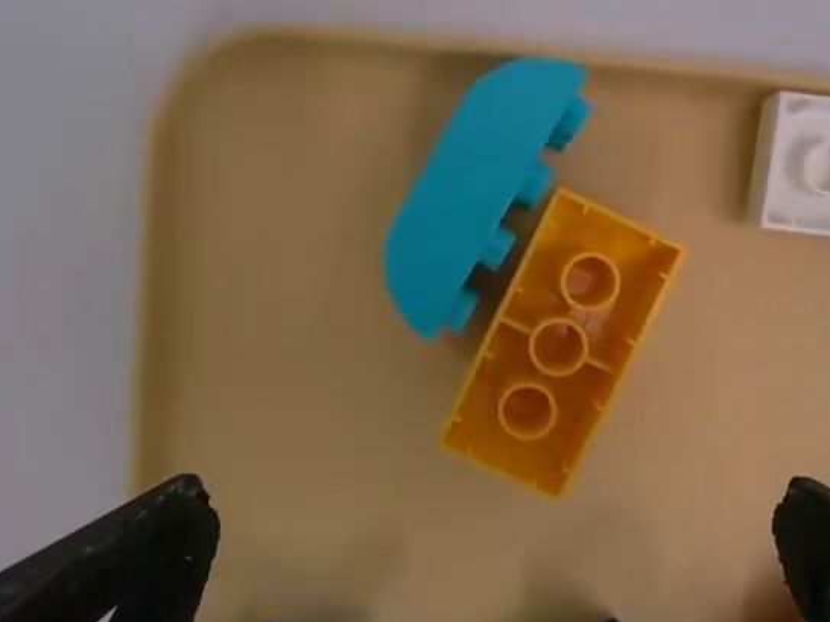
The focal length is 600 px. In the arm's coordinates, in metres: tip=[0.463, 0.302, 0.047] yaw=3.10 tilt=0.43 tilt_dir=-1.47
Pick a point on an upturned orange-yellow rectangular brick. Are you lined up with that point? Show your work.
Upturned orange-yellow rectangular brick: pixel (560, 349)
Going straight down, the gripper lands at: (503, 437)
Offset right in the image ≈ 0.013 m
Offset up in the image ≈ 0.021 m
Image right, in the arm's axes = (cos(yaw), sin(yaw)) = (cos(3.10), sin(3.10)) = (-0.999, 0.042)
Image up, in the arm's axes = (-sin(yaw), cos(yaw)) = (-0.042, -0.999)
Move = offset right * image right + offset up * image up = 0.013 * (-0.999, 0.042) + 0.021 * (-0.042, -0.999) = (-0.014, -0.020) m
New position = tip + move = (0.463, 0.302) + (-0.014, -0.020) = (0.449, 0.282) m
Distance to move = sqrt((-0.014)^2 + (-0.020)^2) = 0.024 m
Lined up (within 0.02 m)? 0.024 >= 0.02, so no
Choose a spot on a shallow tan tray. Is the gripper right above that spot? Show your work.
Shallow tan tray: pixel (295, 320)
Going straight down, the gripper lands at: (503, 437)
Offset right in the image ≈ -0.057 m
Offset up in the image ≈ 0.027 m
Image right, in the arm's axes = (cos(yaw), sin(yaw)) = (cos(3.10), sin(3.10)) = (-0.999, 0.042)
Image up, in the arm's axes = (-sin(yaw), cos(yaw)) = (-0.042, -0.999)
Move = offset right * image right + offset up * image up = -0.057 * (-0.999, 0.042) + 0.027 * (-0.042, -0.999) = (0.056, -0.029) m
New position = tip + move = (0.463, 0.302) + (0.056, -0.029) = (0.519, 0.273) m
Distance to move = sqrt(0.056^2 + (-0.029)^2) = 0.063 m
Lined up (within 0.02 m)? 0.063 >= 0.02, so no
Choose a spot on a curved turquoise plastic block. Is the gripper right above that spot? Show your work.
Curved turquoise plastic block: pixel (468, 198)
Going straight down, the gripper lands at: (503, 437)
Offset right in the image ≈ -0.007 m
Offset up in the image ≈ 0.054 m
Image right, in the arm's axes = (cos(yaw), sin(yaw)) = (cos(3.10), sin(3.10)) = (-0.999, 0.042)
Image up, in the arm's axes = (-sin(yaw), cos(yaw)) = (-0.042, -0.999)
Move = offset right * image right + offset up * image up = -0.007 * (-0.999, 0.042) + 0.054 * (-0.042, -0.999) = (0.005, -0.054) m
New position = tip + move = (0.463, 0.302) + (0.005, -0.054) = (0.468, 0.248) m
Distance to move = sqrt(0.005^2 + (-0.054)^2) = 0.054 m
Lined up (within 0.02 m)? 0.054 >= 0.02, so no
